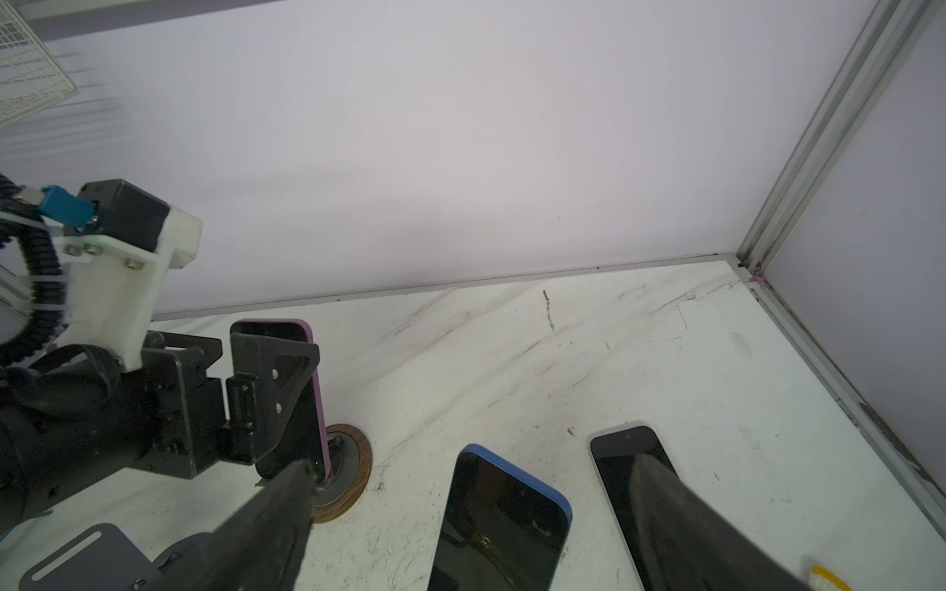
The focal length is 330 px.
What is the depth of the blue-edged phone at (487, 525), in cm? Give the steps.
Actual span ≈ 7.6 cm
Opposite edges: (444, 516), (564, 542)
Apparent span = √((564 − 444)² + (542 − 516)²) = 123 px
Distance from the camera = focal length × actual span / apparent span = 330 × 7.6 / 123 = 20.4 cm
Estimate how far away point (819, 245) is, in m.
0.431
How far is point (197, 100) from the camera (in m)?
0.370
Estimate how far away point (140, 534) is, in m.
0.352
